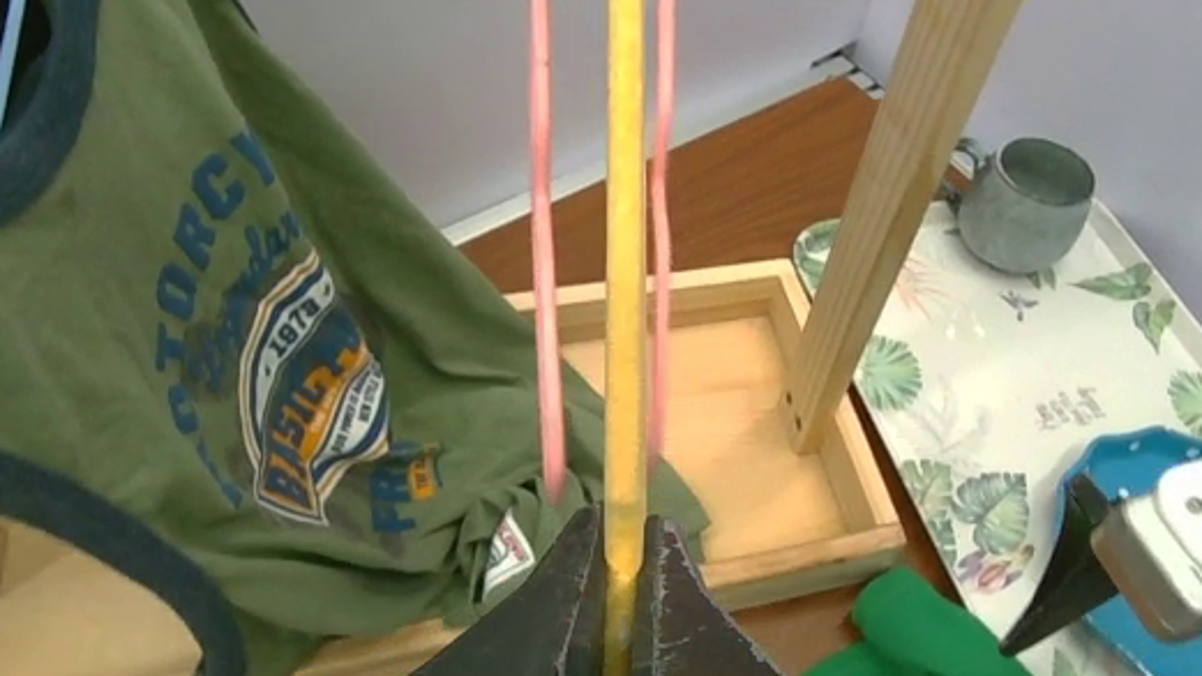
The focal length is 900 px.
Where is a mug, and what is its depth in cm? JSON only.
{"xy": [1020, 208], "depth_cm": 68.7}
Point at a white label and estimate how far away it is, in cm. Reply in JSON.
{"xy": [513, 559], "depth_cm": 48.9}
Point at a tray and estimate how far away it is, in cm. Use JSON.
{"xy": [61, 635], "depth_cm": 51.6}
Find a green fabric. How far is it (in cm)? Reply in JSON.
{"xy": [928, 665], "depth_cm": 51.8}
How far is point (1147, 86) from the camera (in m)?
0.716
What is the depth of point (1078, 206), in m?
0.682
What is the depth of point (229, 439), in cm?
39.7
